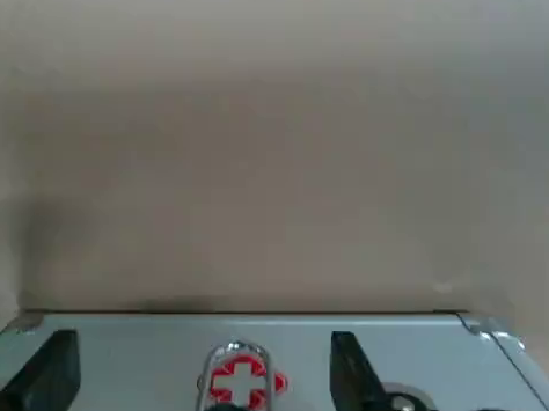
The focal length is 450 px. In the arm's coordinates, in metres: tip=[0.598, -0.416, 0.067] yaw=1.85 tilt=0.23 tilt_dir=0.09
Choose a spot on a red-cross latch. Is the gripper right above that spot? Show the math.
Red-cross latch: pixel (241, 383)
Going straight down, the gripper lands at: (222, 249)
Offset right in the image ~ 0.011 m
Offset up in the image ~ -0.027 m
Image right, in the arm's axes = (cos(yaw), sin(yaw)) = (cos(1.85), sin(1.85)) = (-0.276, 0.961)
Image up, in the arm's axes = (-sin(yaw), cos(yaw)) = (-0.961, -0.276)
Move = offset right * image right + offset up * image up = 0.011 * (-0.276, 0.961) + (-0.027) * (-0.961, -0.276) = (0.023, 0.018) m
Target = tip + move = (0.598, -0.416) + (0.023, 0.018) = (0.621, -0.398) m
Distance to move = sqrt(0.023**2 + 0.018**2) = 0.029 m
Lined up (within 0.02 m)? 0.029 >= 0.02, so no
